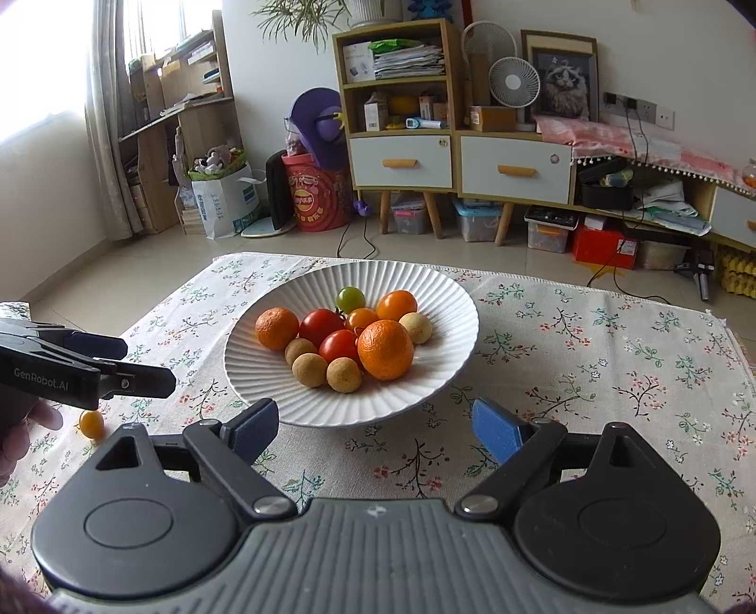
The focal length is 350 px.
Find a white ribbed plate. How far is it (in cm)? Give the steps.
Pixel: (264, 378)
Edge pixels: (224, 370), (478, 317)
Apparent span = sqrt((478 - 224)**2 + (370 - 317)**2) = 259 px
Real span ~ 20.0 cm
Depth = focal length * real span / apparent span = 350 * 20.0 / 259 = 27.0 cm
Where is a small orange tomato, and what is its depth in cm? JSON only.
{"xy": [90, 423], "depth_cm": 24.1}
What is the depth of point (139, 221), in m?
1.838
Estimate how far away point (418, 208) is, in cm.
122.7
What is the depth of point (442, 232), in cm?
124.4
